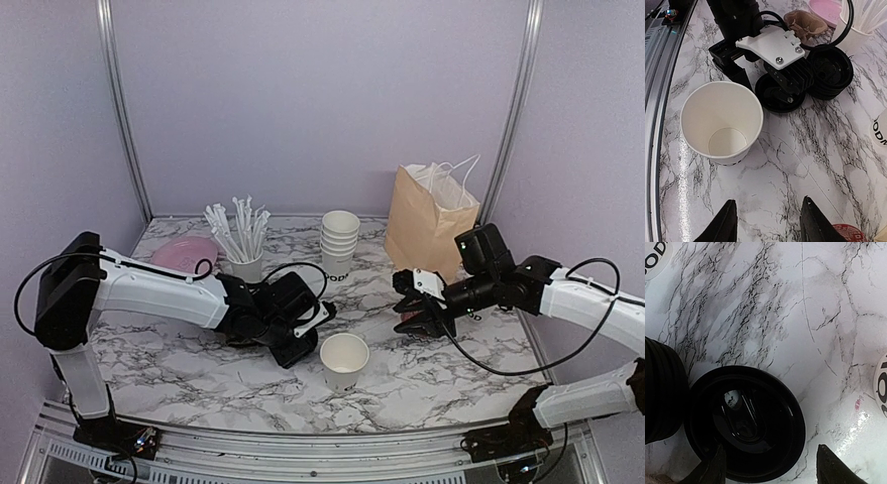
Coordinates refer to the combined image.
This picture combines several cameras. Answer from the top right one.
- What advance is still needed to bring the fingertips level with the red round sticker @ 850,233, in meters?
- 0.032m
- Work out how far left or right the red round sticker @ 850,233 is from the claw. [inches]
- 4.3in right
